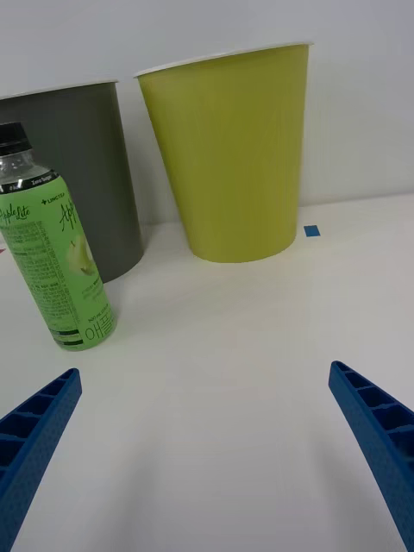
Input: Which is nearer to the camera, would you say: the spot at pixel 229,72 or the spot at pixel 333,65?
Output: The nearer one is the spot at pixel 229,72.
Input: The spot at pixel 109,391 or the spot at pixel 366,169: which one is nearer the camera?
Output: The spot at pixel 109,391, I think.
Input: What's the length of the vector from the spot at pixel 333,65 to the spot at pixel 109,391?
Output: It comes to 0.504 m.
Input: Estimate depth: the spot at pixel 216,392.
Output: The camera is 0.266 m from the spot at pixel 216,392.
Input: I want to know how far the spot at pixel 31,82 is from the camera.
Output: Close to 0.491 m.
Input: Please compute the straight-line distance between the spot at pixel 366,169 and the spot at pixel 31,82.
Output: They're about 0.531 m apart.
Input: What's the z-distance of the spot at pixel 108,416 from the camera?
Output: Approximately 0.262 m.
